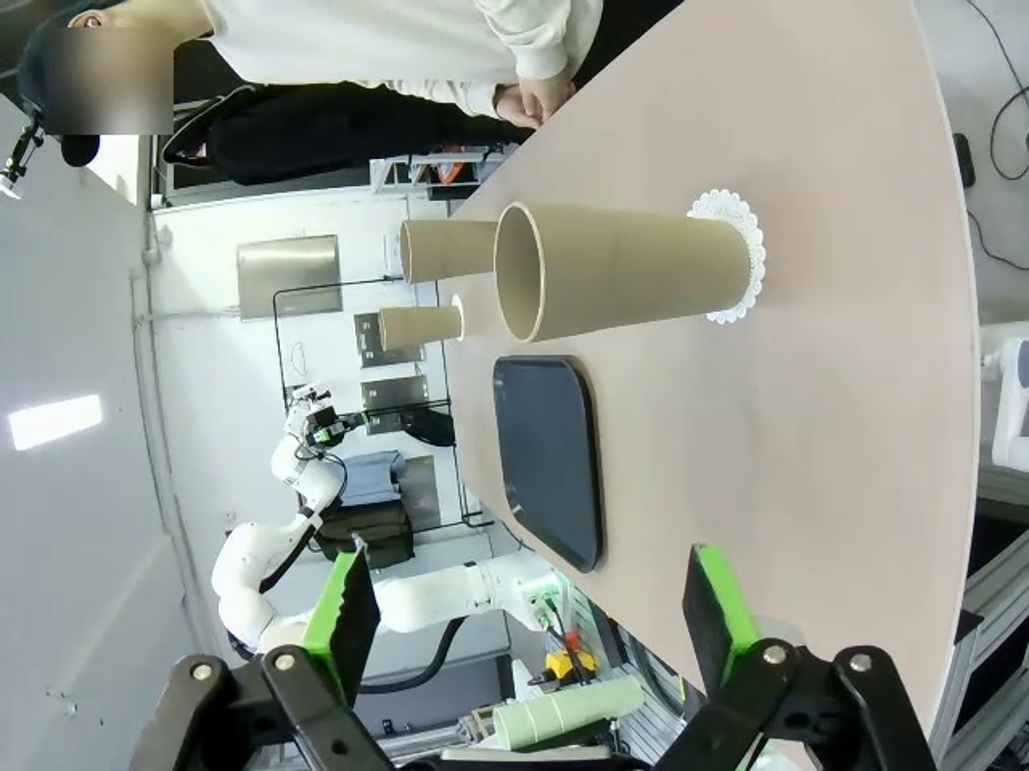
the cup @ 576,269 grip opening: 2.7 in.
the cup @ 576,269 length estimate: 6.8 in.
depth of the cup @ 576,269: 12.4 in.
